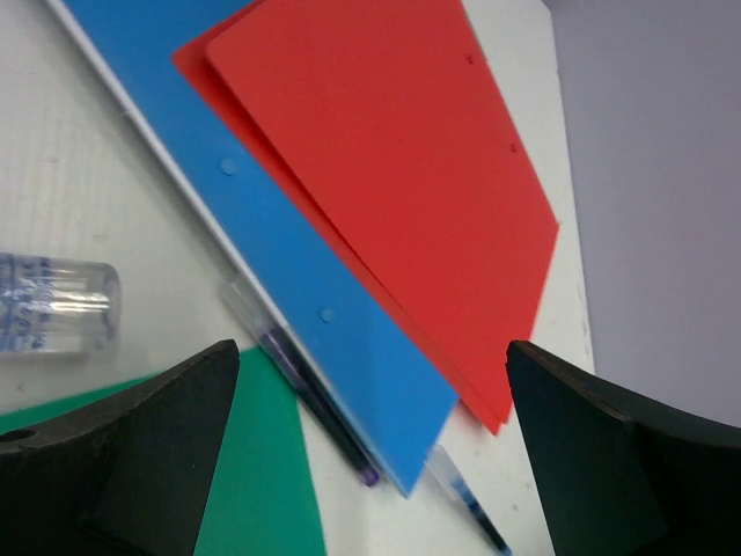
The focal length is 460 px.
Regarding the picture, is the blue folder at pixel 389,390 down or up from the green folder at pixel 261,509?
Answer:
Up
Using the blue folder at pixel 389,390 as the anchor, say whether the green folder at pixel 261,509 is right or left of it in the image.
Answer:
Left
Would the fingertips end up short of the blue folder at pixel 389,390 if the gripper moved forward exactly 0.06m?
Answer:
No
